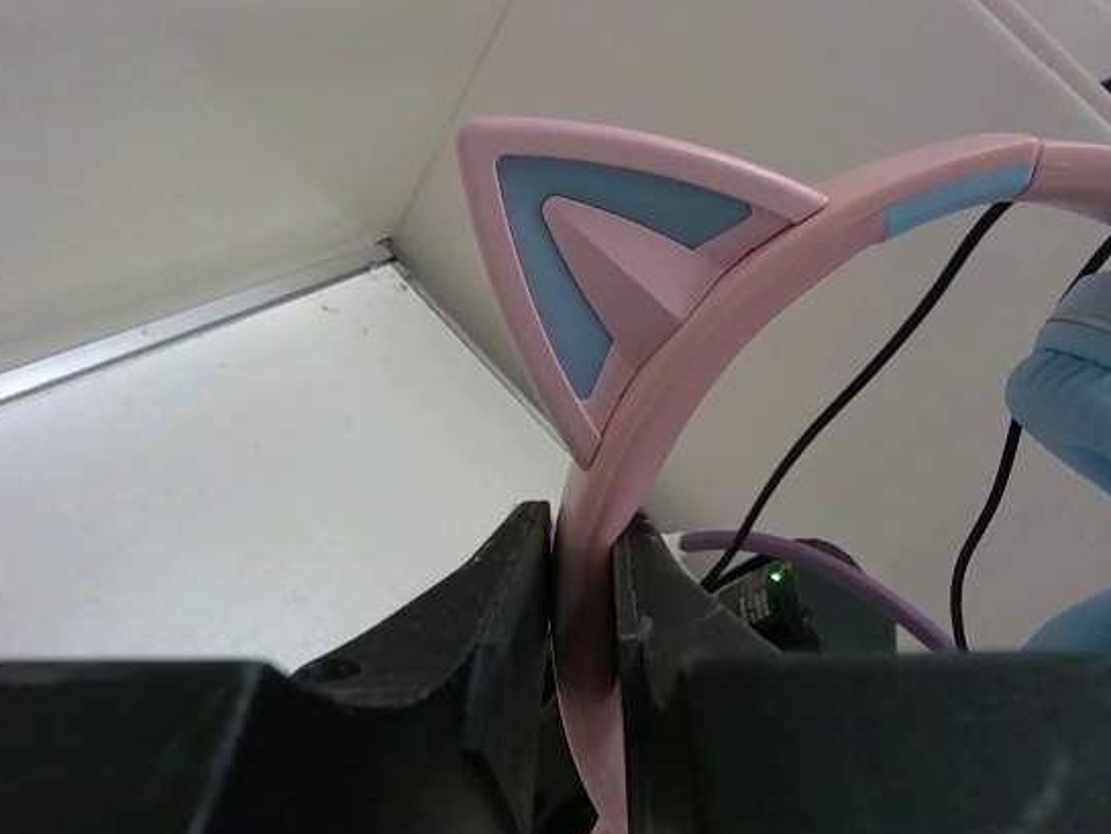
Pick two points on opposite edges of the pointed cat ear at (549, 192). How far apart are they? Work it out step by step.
True size ≈ 3.9 cm
Edge pixels: (472, 122), (685, 315)
Size in the image = √((685 - 472)² + (315 - 122)²) = 287 px
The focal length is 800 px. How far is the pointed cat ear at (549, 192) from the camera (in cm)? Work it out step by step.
Distance = focal length · true size / size in the image = 800 · 3.9 / 287 = 10.9 cm
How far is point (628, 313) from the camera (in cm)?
11.6
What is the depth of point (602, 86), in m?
0.725
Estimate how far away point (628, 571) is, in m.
0.105
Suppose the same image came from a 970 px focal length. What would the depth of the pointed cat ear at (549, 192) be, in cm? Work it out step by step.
Distance = focal length · true size / size in the image = 970 · 3.9 / 287 = 13.2 cm
